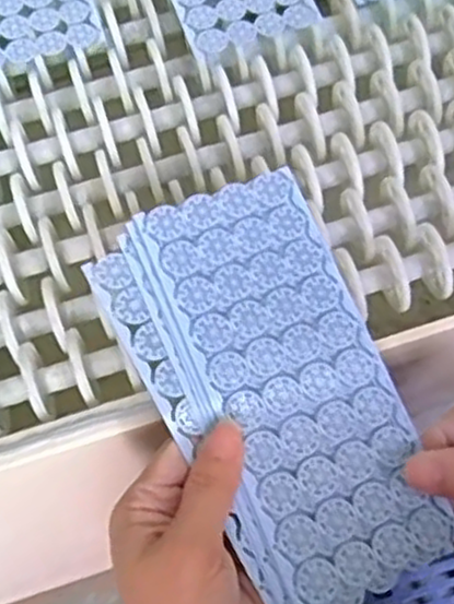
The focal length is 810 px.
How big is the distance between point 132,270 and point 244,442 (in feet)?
0.31

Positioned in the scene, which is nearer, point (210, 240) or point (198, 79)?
point (210, 240)

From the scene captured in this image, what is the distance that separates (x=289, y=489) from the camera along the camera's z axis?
0.34 meters

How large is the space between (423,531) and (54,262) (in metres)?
0.23

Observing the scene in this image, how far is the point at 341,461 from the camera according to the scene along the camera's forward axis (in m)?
0.34

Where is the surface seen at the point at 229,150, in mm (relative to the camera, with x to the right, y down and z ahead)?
(2, -85, 460)

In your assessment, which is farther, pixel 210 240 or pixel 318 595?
pixel 210 240

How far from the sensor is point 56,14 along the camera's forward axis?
0.49 meters

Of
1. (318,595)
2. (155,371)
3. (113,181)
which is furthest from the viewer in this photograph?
(113,181)

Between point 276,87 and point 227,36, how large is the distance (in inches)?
1.64

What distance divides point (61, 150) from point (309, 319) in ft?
0.62

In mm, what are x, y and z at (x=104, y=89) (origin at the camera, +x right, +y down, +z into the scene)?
(-72, -127, 496)

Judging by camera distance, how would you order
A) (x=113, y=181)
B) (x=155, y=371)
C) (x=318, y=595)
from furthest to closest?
(x=113, y=181) → (x=155, y=371) → (x=318, y=595)

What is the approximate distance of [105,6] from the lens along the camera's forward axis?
50.9 centimetres

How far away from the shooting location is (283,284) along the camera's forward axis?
1.220 feet

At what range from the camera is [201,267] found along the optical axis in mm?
373

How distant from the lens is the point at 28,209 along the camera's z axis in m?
0.46

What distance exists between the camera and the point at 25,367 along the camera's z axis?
1.302 feet

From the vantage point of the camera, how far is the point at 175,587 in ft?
1.00

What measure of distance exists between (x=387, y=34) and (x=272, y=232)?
7.56 inches

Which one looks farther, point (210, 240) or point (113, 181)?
point (113, 181)

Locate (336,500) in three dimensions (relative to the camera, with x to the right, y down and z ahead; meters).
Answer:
(0.047, 0.085, 0.339)
